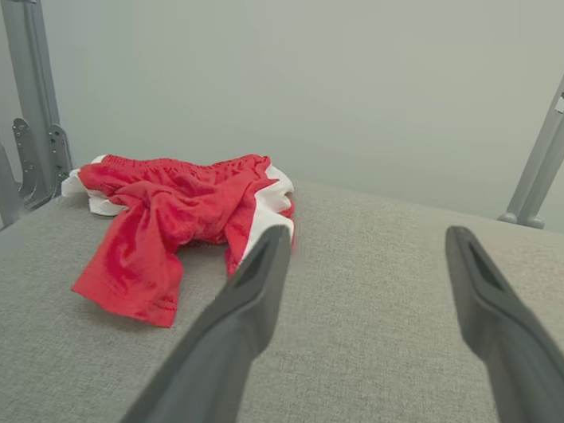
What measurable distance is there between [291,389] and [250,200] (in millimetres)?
159

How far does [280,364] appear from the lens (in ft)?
0.839

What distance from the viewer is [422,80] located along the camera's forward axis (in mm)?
682

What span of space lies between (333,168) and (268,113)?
168 mm

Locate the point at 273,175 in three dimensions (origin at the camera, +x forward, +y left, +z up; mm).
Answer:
(482, 9, 44)

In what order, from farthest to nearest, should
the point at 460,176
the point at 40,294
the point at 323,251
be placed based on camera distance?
the point at 460,176 → the point at 323,251 → the point at 40,294

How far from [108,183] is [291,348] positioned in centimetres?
24.5

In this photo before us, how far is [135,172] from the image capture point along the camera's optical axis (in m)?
0.431

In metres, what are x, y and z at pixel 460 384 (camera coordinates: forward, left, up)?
(0.243, -0.118, -0.116)

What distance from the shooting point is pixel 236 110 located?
796mm

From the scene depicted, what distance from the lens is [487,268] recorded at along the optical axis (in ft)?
0.267

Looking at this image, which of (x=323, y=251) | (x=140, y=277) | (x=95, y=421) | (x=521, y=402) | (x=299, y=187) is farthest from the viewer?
(x=299, y=187)

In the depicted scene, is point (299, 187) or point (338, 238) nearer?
point (338, 238)

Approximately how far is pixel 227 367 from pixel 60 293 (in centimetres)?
28.3

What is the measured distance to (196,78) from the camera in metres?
0.785

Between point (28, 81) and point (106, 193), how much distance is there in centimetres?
59.8

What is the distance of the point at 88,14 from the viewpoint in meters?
0.774

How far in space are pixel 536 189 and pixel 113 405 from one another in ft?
2.630

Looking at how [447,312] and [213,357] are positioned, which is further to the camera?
[447,312]

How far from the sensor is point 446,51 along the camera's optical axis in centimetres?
65.1

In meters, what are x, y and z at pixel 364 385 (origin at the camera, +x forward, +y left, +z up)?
(0.243, -0.052, -0.111)

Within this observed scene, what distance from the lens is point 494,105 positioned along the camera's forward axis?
0.670m

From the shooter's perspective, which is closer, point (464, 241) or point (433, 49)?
point (464, 241)
